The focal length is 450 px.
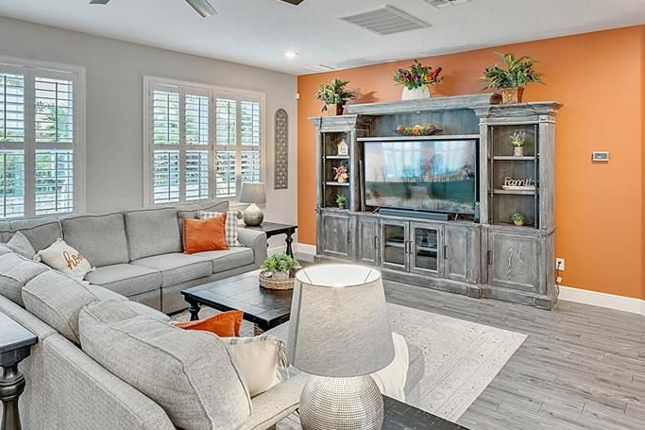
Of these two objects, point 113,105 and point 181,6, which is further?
point 113,105

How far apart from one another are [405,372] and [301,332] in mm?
1354

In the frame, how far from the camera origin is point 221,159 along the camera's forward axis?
5929 millimetres

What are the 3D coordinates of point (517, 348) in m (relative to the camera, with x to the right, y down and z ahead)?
(1.55, 1.05, 3.75)

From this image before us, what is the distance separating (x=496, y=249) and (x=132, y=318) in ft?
13.5

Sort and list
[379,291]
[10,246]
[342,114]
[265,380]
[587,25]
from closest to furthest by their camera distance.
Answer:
1. [379,291]
2. [265,380]
3. [10,246]
4. [587,25]
5. [342,114]

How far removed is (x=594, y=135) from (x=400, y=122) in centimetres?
223

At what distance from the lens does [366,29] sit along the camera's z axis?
4.32m

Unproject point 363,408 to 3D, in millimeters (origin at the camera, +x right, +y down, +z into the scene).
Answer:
(116, 550, 1356)

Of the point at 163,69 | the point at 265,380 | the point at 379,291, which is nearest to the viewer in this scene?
the point at 379,291

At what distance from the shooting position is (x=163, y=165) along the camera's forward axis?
17.4ft

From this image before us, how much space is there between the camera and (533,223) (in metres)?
4.89

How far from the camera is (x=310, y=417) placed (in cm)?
137

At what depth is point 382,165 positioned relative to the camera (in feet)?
19.2

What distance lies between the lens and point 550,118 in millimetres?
4576

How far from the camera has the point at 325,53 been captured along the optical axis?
5412mm

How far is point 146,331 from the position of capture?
5.17ft

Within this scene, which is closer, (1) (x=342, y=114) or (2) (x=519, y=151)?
(2) (x=519, y=151)

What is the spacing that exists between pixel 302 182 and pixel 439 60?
2.80 metres

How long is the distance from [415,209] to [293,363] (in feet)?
15.0

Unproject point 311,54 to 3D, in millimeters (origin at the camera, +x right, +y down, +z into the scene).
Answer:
(-143, -2019, 5458)

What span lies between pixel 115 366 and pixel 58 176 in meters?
3.67

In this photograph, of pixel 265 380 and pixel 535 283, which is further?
pixel 535 283
